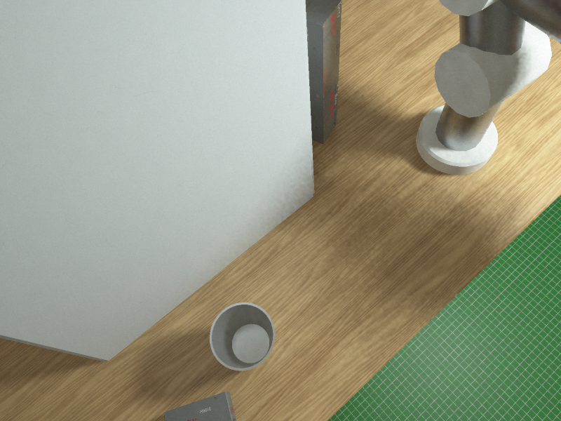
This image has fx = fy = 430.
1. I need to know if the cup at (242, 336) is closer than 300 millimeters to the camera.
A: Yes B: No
B
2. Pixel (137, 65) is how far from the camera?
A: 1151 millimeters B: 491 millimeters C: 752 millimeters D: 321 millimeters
D
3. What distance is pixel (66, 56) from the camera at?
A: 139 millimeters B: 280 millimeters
B
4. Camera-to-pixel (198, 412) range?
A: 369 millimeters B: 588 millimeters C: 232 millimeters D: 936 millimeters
B
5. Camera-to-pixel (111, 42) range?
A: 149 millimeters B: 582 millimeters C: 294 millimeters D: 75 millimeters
C
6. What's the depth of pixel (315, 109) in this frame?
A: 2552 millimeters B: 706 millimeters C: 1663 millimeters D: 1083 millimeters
B
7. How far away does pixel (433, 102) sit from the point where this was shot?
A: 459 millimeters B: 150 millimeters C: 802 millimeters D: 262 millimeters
C
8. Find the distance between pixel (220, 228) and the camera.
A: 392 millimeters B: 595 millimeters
B
